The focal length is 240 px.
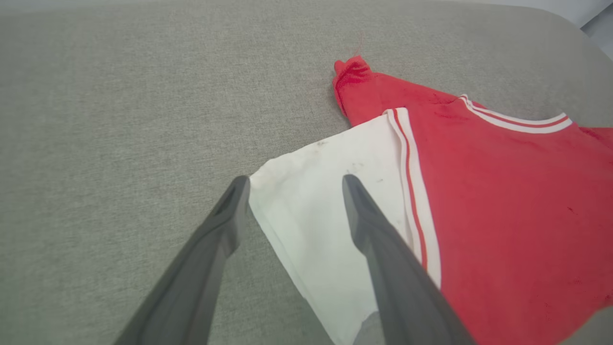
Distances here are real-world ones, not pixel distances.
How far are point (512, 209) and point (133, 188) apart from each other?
11.36 inches

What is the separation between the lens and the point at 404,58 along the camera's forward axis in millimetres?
260

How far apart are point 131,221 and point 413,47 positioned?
12.69 inches

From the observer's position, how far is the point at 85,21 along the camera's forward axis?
0.232 meters

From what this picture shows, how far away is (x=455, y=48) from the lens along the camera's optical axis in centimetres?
28.6

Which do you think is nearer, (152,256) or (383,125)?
(152,256)

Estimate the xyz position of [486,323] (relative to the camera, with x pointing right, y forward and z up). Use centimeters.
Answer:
(11.7, 14.3, -10.2)

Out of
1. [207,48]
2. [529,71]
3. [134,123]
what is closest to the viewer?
[134,123]

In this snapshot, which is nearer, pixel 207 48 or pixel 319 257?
pixel 319 257

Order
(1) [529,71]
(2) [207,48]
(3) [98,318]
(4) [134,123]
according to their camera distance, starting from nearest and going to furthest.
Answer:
1. (3) [98,318]
2. (4) [134,123]
3. (2) [207,48]
4. (1) [529,71]

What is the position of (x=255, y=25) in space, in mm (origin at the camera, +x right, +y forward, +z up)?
(-54, 255, 153)

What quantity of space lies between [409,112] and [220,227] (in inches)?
7.32

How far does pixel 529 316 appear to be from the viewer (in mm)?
148

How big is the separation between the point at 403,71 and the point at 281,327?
257 millimetres

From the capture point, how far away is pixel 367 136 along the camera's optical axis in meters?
0.193

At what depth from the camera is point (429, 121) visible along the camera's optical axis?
202 millimetres

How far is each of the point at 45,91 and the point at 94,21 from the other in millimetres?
102

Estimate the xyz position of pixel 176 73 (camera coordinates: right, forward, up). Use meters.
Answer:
(-0.115, 0.208, 0.082)

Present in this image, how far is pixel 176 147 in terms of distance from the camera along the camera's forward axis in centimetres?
17.6

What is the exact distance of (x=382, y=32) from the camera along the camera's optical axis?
0.279 meters

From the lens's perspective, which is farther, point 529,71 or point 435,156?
point 529,71

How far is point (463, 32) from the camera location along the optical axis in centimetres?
31.0

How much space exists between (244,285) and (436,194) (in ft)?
0.502
